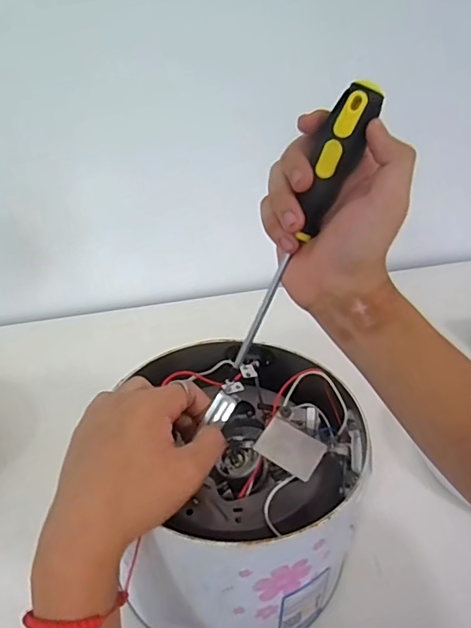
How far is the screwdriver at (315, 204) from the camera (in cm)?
33.7
